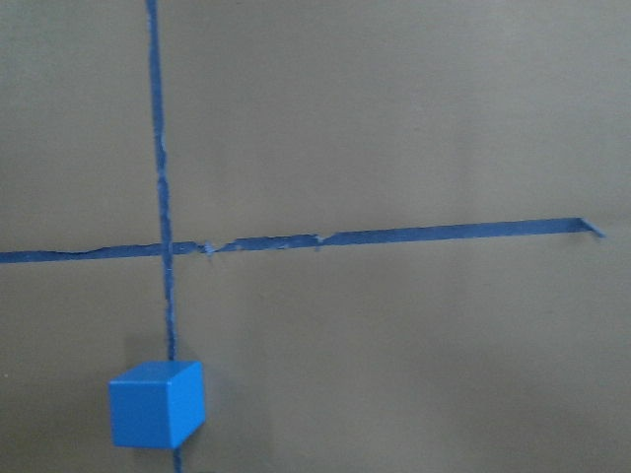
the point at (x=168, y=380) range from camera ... 12.6 inches
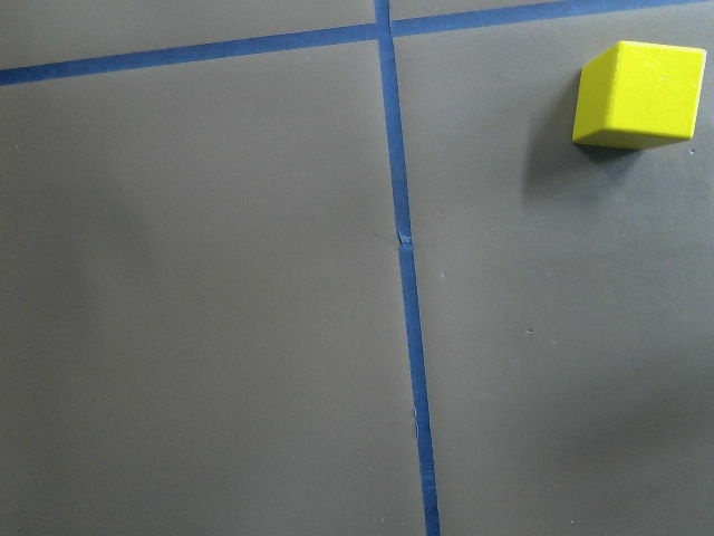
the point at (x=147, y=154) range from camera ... 13.2 inches
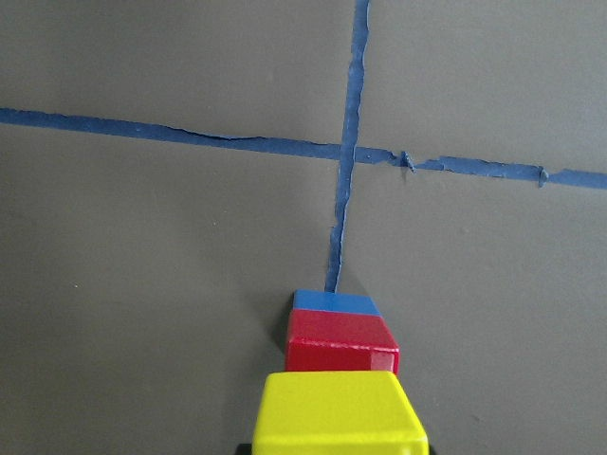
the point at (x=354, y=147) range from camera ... 11.0 inches
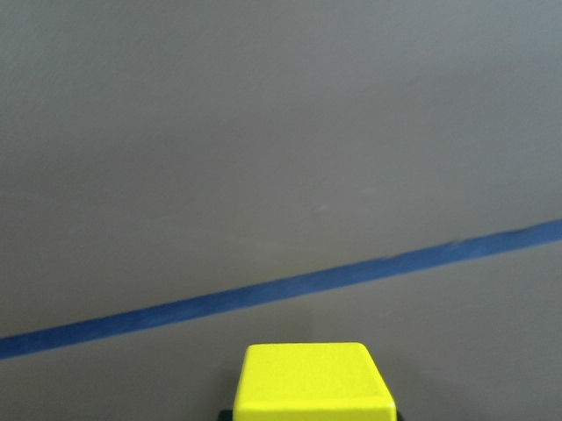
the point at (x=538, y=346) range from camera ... 7.7 inches
